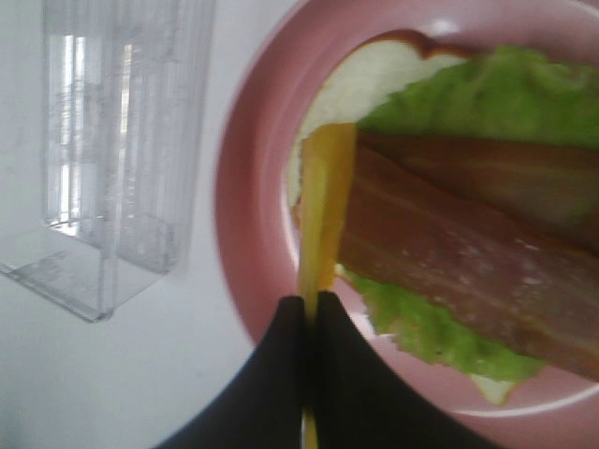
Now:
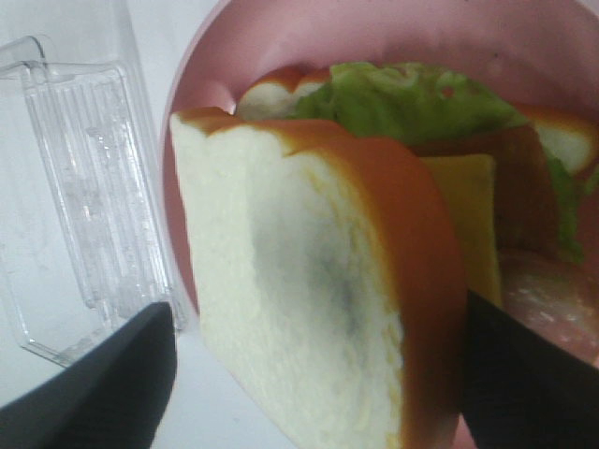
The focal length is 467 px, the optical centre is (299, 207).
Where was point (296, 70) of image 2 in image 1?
[422, 37]
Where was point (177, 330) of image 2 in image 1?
[163, 271]
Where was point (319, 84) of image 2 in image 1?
[462, 59]
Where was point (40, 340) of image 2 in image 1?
out of view
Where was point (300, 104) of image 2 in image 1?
[433, 74]
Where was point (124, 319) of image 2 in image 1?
[95, 246]
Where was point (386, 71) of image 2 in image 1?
[555, 67]
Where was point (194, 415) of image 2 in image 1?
[151, 361]
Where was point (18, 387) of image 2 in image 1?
out of view
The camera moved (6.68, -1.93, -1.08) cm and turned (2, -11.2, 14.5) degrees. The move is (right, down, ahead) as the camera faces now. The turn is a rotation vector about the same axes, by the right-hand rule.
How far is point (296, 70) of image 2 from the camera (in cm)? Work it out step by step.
Match in image 1: (422, 37)
Lens distortion: small
Without the rotation = (422, 37) rotated by (-2, 11.2, -14.5) degrees = (474, 7)
Disparity in x = 474 - 296 = 178 px
Pixels from centre = 474 - 299 = 175 px
Depth = (focal length · move right - pixels from centre · move ahead) / disparity = (467 · 6.68 - 175 · (-1.08)) / 178 = (3119.56 - (-189)) / 178 = 3308.56 / 178 = 18.6 cm
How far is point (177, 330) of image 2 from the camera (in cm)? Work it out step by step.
Match in image 1: (163, 271)
Lens distortion: small
Without the rotation = (163, 271) rotated by (-2, 11.2, -14.5) degrees = (278, 305)
Disparity in x = 278 - 177 = 101 px
Pixels from centre = 278 - 299 = -21 px
Depth = (focal length · move right - pixels from centre · move ahead) / disparity = (467 · 6.68 - (-21) · (-1.08)) / 101 = (3119.56 - 22.68) / 101 = 3096.88 / 101 = 30.7 cm
